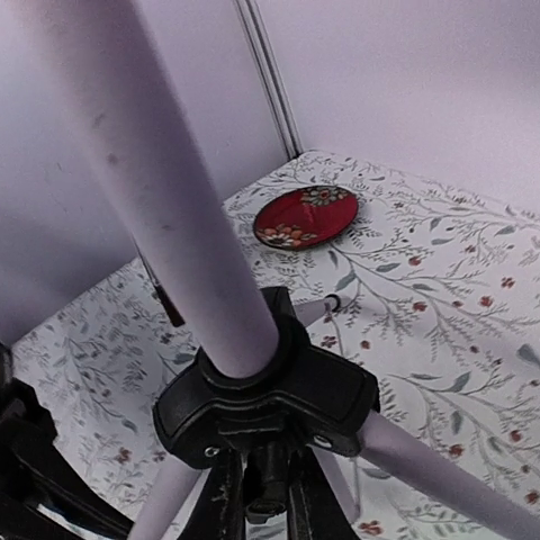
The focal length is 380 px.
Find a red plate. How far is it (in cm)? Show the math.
Location: (306, 216)
Edges: (256, 234), (357, 200)
Size in pixels = sqrt((357 - 256)^2 + (234 - 200)^2) = 107 px
True size: about 15.7 cm
Distance = focal length * true size / size in pixels = 380 * 15.7 / 107 = 55.8 cm
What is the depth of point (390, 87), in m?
0.51
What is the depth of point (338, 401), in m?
0.08
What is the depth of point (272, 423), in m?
0.09
